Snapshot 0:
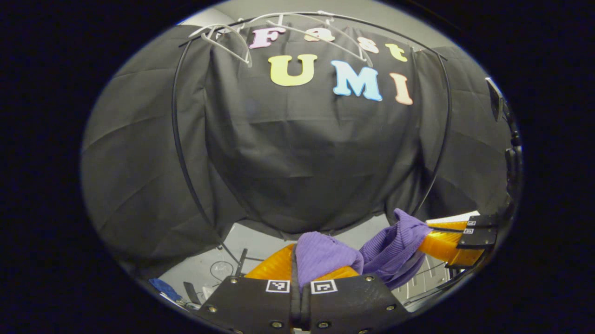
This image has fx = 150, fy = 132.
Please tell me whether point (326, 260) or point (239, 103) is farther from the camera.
Point (239, 103).
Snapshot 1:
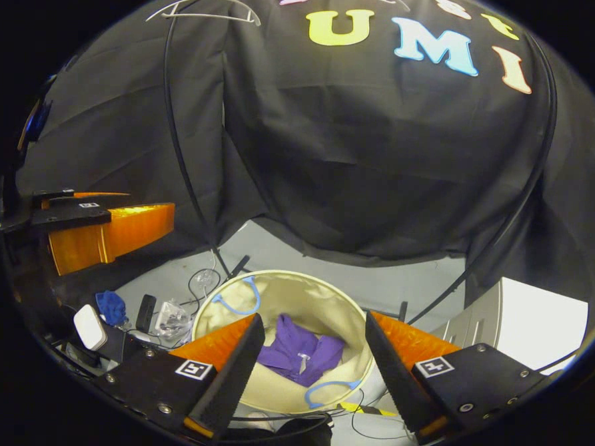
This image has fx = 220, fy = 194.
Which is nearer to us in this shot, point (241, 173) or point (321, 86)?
Point (321, 86).
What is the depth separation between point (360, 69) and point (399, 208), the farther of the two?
256 millimetres.
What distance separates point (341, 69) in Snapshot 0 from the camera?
664 millimetres.
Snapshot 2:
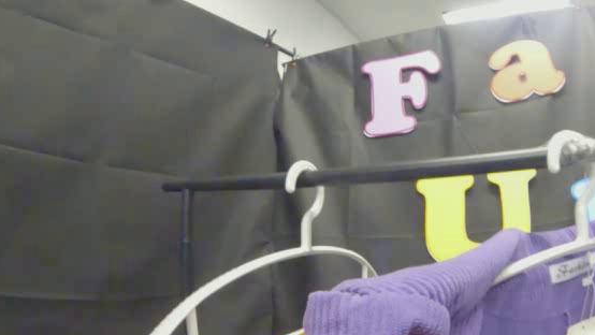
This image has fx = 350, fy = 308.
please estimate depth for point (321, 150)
1184 millimetres.
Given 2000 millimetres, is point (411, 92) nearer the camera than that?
Yes.
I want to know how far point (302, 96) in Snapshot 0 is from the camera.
715 millimetres.
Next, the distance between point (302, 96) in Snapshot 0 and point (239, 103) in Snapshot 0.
389 millimetres.
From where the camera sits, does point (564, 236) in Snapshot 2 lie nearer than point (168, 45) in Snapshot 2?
Yes.
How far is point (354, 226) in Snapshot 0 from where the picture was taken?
997 millimetres.
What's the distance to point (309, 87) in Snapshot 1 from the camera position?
644 millimetres.
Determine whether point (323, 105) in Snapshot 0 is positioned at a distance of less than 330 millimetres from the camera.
No.
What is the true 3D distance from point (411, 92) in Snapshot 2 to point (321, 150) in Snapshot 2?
381 millimetres.
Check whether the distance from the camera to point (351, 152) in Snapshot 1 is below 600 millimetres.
No.
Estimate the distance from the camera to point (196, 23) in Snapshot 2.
1176 millimetres.
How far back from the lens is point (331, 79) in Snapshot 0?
664 millimetres.
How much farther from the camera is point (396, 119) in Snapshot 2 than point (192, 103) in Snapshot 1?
313 millimetres.
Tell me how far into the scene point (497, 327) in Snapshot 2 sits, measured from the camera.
188 millimetres.
